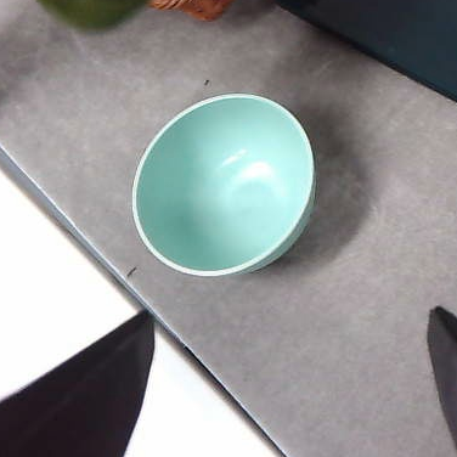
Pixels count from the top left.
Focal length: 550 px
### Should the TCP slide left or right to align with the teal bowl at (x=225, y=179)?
left

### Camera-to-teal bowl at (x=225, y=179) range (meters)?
0.392

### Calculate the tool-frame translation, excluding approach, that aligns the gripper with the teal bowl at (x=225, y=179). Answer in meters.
0.047 to the left, 0.059 down

